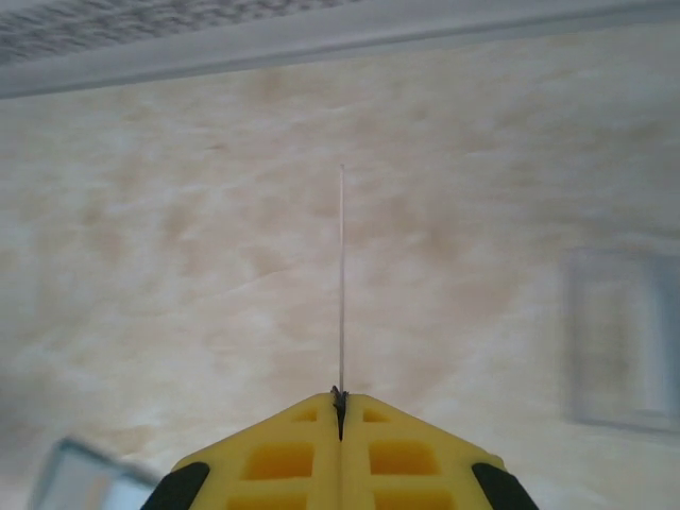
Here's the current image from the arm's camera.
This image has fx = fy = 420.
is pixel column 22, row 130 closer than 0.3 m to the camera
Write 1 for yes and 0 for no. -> 0
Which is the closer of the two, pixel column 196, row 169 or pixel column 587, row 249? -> Pixel column 587, row 249
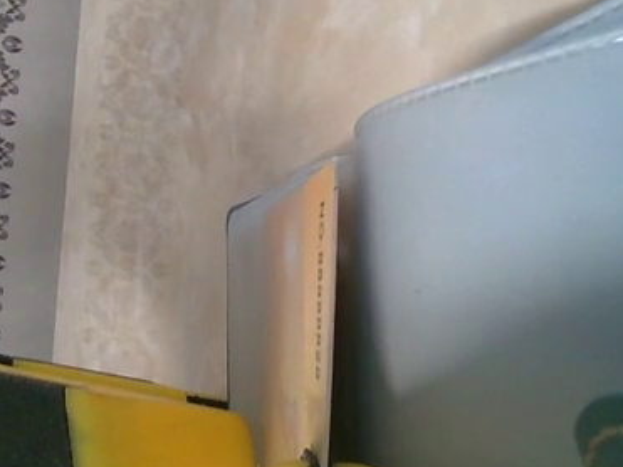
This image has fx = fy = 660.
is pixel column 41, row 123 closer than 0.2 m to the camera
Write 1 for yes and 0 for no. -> 0
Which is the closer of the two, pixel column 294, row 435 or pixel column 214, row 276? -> Pixel column 294, row 435
